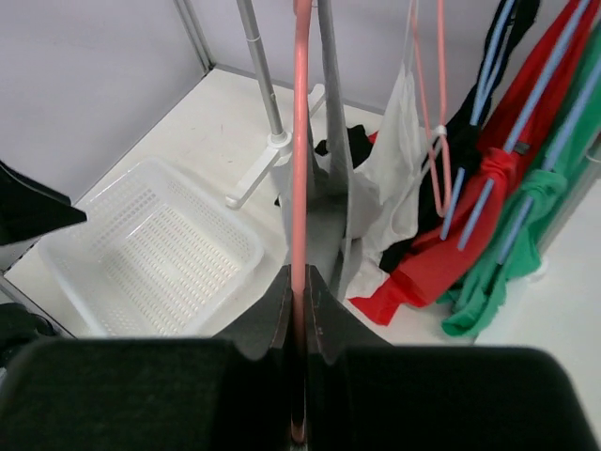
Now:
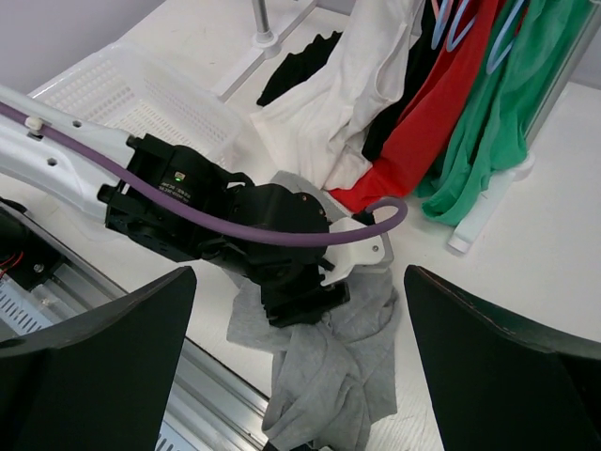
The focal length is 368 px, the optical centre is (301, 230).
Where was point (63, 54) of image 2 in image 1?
[92, 157]
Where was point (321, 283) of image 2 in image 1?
hidden
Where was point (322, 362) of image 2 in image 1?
out of view
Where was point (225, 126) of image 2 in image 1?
[248, 243]
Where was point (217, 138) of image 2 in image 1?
[239, 249]
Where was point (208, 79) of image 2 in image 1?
[227, 179]
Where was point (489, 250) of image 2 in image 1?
hidden
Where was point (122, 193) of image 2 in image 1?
moved
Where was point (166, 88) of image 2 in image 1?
[190, 200]
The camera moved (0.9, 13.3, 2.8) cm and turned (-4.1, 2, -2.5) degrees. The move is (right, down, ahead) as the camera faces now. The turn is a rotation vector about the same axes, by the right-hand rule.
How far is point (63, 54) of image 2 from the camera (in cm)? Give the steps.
Match in image 1: (92, 157)
Lens distortion: small
Without the rotation = (92, 157) rotated by (4.1, -2, 2.5) degrees = (75, 118)
Parallax in y = 118 - 54 = 64 px
Pixels from centre = 118 - 230 = -112 px
Depth = (focal length * move down - pixels from centre * move ahead) / parallax = (368 * 13.3 - (-112) * 2.8) / 64 = (4894.4 - (-313.6)) / 64 = 5208 / 64 = 81.4 cm
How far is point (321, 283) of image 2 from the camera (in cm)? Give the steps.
Match in image 1: hidden, so can't triangulate
Estimated depth ~ 36.1 cm
